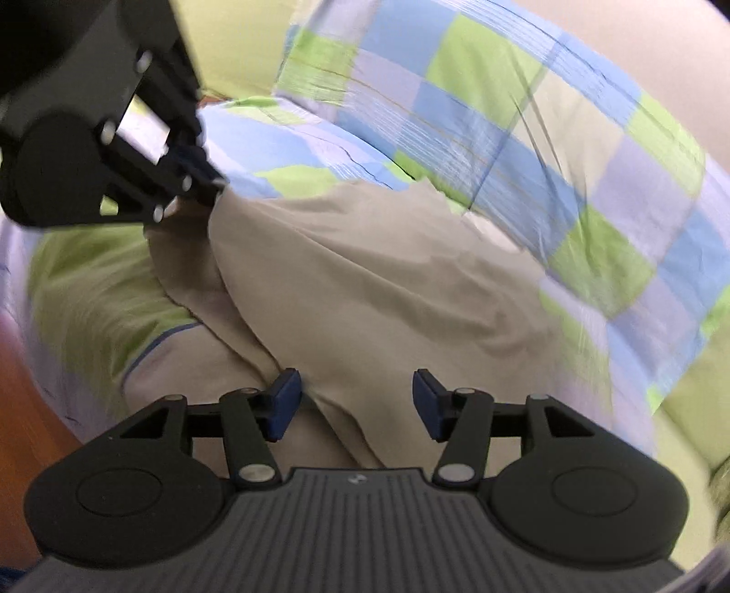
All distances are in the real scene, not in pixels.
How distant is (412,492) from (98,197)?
5.82 inches

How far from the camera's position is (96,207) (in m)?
0.103

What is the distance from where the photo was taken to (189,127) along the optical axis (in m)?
0.163

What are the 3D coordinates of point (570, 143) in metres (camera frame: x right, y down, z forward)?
(0.343, -0.242, 0.422)

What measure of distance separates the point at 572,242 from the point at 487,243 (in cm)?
16.6

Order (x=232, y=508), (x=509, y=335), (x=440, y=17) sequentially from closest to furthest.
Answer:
(x=232, y=508)
(x=509, y=335)
(x=440, y=17)

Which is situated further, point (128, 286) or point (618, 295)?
point (618, 295)

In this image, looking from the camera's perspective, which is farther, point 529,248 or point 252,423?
point 529,248

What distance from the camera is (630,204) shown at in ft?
1.306

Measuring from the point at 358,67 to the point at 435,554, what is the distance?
0.717 meters

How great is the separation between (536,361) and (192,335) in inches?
12.66

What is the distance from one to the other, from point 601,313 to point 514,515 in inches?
24.30

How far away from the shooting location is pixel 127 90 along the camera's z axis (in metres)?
0.104

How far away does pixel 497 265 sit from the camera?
1.405 ft

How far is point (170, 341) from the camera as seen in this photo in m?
0.167

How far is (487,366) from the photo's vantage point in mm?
275

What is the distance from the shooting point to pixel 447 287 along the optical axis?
32.7 centimetres

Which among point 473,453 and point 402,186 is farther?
point 402,186

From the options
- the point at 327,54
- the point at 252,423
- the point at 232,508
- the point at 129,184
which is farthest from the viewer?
the point at 327,54

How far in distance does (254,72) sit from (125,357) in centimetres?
75.6

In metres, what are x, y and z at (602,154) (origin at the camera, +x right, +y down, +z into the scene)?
(0.394, -0.223, 0.399)

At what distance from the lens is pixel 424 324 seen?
0.871ft

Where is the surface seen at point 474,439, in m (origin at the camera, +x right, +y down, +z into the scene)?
(0.026, 0.032, 0.065)
